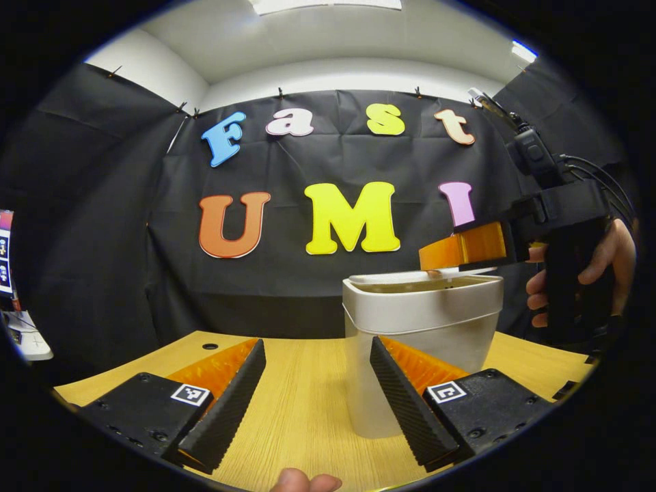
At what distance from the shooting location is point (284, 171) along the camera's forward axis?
0.800 m

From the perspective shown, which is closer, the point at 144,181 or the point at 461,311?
the point at 461,311

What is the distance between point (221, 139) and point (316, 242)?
0.716 m

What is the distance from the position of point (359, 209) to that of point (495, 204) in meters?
0.635

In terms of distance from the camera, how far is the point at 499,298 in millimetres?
179

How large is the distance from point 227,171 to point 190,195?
0.628 feet

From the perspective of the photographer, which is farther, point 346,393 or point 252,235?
point 252,235

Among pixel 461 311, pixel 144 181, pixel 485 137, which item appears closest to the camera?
pixel 461 311

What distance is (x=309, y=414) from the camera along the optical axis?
0.266m

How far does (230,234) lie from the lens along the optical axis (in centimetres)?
74.2

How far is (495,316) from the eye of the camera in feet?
0.584

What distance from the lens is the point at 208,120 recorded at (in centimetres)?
81.8

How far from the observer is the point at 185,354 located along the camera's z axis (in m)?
0.429

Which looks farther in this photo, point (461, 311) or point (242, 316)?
point (242, 316)

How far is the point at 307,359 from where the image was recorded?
0.505 m

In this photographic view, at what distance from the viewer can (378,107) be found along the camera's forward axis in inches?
33.92

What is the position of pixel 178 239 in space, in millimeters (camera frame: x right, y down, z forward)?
(-574, -31, 697)

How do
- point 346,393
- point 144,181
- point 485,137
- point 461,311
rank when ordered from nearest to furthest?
1. point 461,311
2. point 346,393
3. point 144,181
4. point 485,137

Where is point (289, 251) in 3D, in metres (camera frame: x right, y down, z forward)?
(-0.132, 0.020, 0.739)

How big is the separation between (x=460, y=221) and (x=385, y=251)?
0.342 m

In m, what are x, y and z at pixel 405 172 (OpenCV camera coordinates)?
(0.315, -0.337, 0.800)

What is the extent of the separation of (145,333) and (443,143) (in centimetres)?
157.5

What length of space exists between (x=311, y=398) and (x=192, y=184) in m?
0.939
